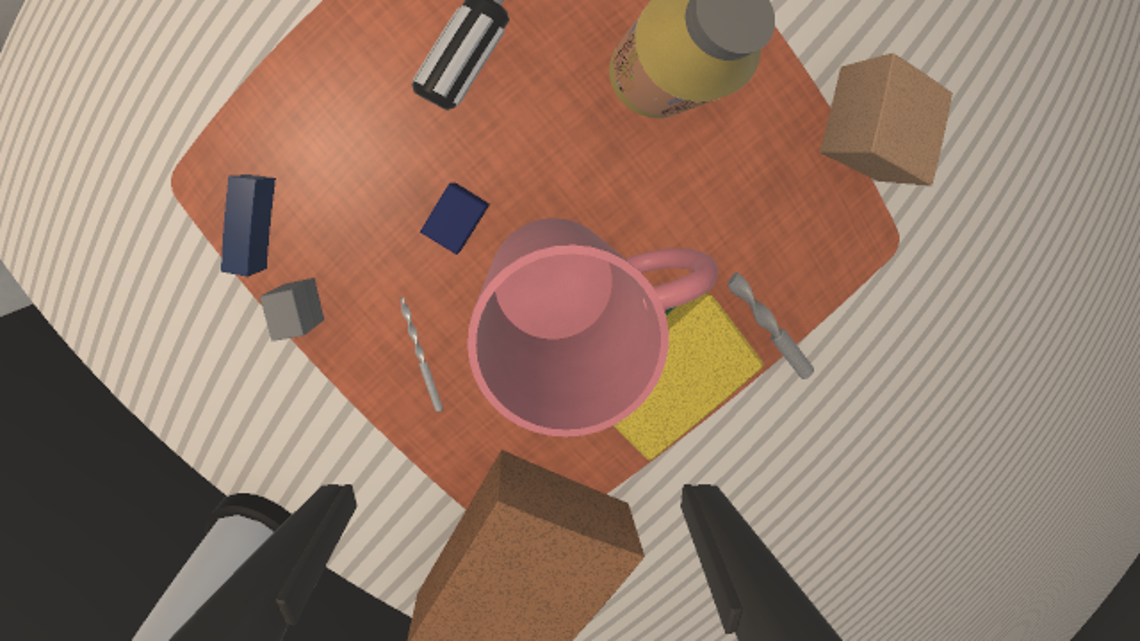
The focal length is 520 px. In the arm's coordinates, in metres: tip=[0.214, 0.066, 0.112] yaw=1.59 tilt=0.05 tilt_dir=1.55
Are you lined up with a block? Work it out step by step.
Block: at (455, 218)
Where the gripper would land: (520, 298)
Gap right in the picture ≈ -0.032 m
Gap up in the picture ≈ 0.048 m
Picture right, in the arm's axes = (cos(yaw), sin(yaw)) = (cos(1.59), sin(1.59)) = (-0.019, 1.000)
Picture up, in the arm's axes = (-sin(yaw), cos(yaw)) = (-1.000, -0.019)
Move = gap right × picture right + gap up × picture up = -0.032 × (-0.019, 1.000) + 0.048 × (-1.000, -0.019) = (-0.047, -0.033) m
Goal = tip + move = (0.214, 0.066) + (-0.047, -0.033) = (0.167, 0.033) m
Distance to move = √((-0.047)² + (-0.033)²) = 0.057 m
Lined up (within 0.02 m)? 0.057 ≥ 0.02, so no
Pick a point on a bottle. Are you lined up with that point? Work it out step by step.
Bottle: at (688, 54)
Where the gripper would land: (520, 298)
Gap right in the picture ≈ 0.065 m
Gap up in the picture ≈ 0.115 m
Picture right, in the arm's axes = (cos(yaw), sin(yaw)) = (cos(1.59), sin(1.59)) = (-0.019, 1.000)
Picture up, in the arm's axes = (-sin(yaw), cos(yaw)) = (-1.000, -0.019)
Move = gap right × picture right + gap up × picture up = 0.065 × (-0.019, 1.000) + 0.115 × (-1.000, -0.019) = (-0.116, 0.063) m
Goal = tip + move = (0.214, 0.066) + (-0.116, 0.063) = (0.098, 0.129) m
Distance to move = √((-0.116)² + 0.063²) = 0.132 m
Lined up (within 0.02 m)? 0.132 ≥ 0.02, so no
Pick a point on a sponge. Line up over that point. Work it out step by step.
Sponge: at (692, 374)
Where the gripper would land: (520, 298)
Gap right in the picture ≈ 0.094 m
Gap up in the picture ≈ -0.041 m
Picture right, in the arm's axes = (cos(yaw), sin(yaw)) = (cos(1.59), sin(1.59)) = (-0.019, 1.000)
Picture up, in the arm's axes = (-sin(yaw), cos(yaw)) = (-1.000, -0.019)
Move = gap right × picture right + gap up × picture up = 0.094 × (-0.019, 1.000) + (-0.041) × (-1.000, -0.019) = (0.039, 0.095) m
Goal = tip + move = (0.214, 0.066) + (0.039, 0.095) = (0.253, 0.161) m
Distance to move = √(0.039² + 0.095²) = 0.103 m
Lined up to begin with (within 0.02 m)? 0.103 ≥ 0.02, so no
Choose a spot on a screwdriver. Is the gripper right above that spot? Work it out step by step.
Screwdriver: at (460, 52)
Where the gripper would land: (520, 298)
Gap right in the picture ≈ -0.027 m
Gap up in the picture ≈ 0.132 m
Picture right, in the arm's axes = (cos(yaw), sin(yaw)) = (cos(1.59), sin(1.59)) = (-0.019, 1.000)
Picture up, in the arm's axes = (-sin(yaw), cos(yaw)) = (-1.000, -0.019)
Move = gap right × picture right + gap up × picture up = -0.027 × (-0.019, 1.000) + 0.132 × (-1.000, -0.019) = (-0.131, -0.030) m
Goal = tip + move = (0.214, 0.066) + (-0.131, -0.030) = (0.083, 0.036) m
Distance to move = √((-0.131)² + (-0.030)²) = 0.134 m
Lined up (within 0.02 m)? 0.134 ≥ 0.02, so no
